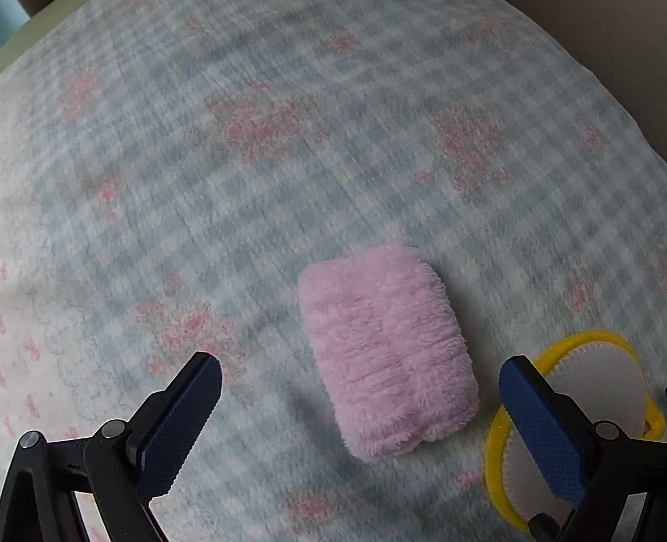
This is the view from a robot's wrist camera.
Tell me the distance from the viewpoint to the folded pink towel at (390,350). Use mm. Roughly is fine. Digits only. Answer: 106
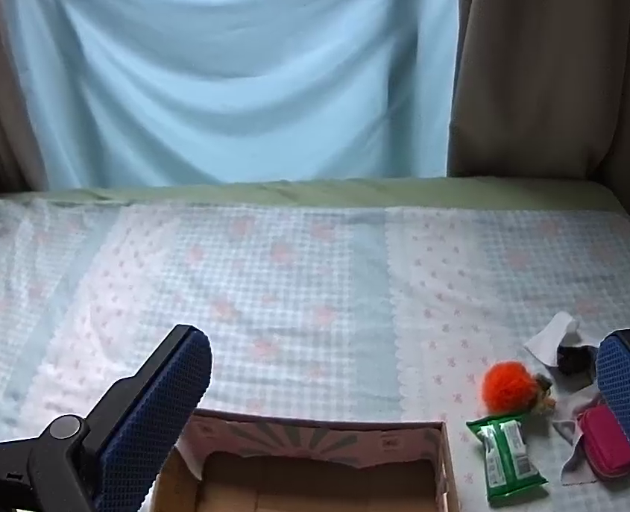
Tell me the distance from the viewpoint to the orange pompom at (505,387). Use mm. Roughly is fine. Digits only. Answer: 533
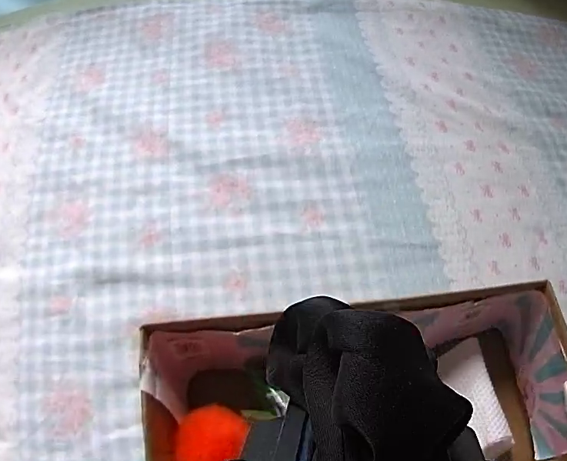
Tell me the distance from the viewpoint to the bunched black stretchy sock at (363,449). Use mm. Roughly is fine. Digits only. Answer: 78
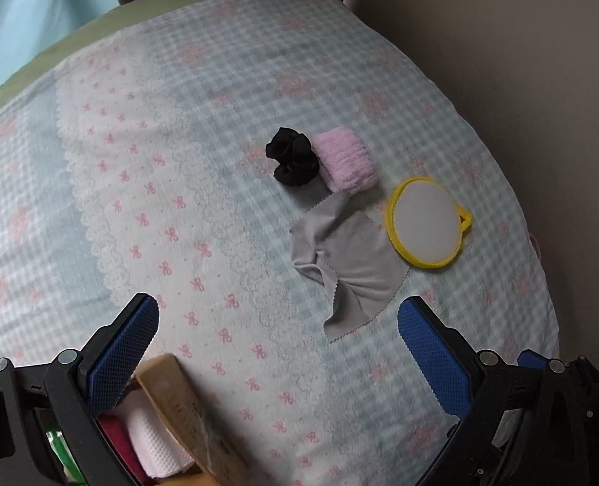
Tell me the distance from the viewpoint to the pink rolled towel at (348,160). Use mm. Roughly is fine. Digits only. Answer: 284
